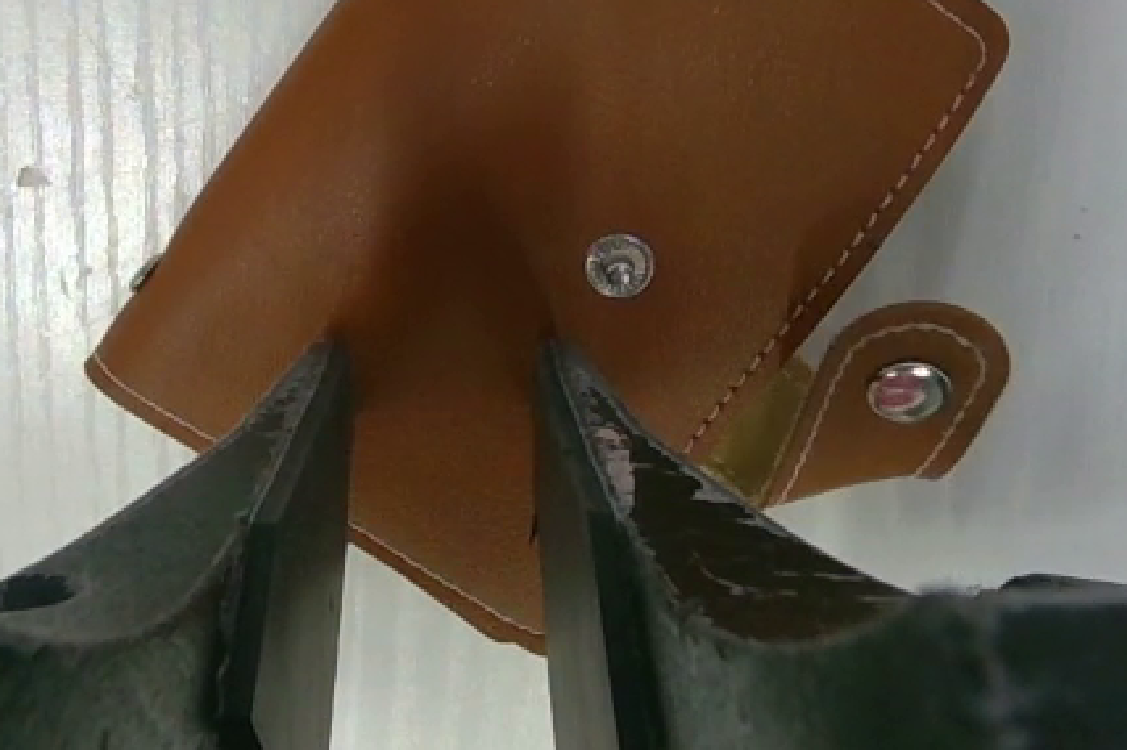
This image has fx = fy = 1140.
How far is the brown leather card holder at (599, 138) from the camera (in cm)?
14.8
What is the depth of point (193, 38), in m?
0.156
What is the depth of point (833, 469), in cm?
15.6
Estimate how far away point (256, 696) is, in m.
0.070
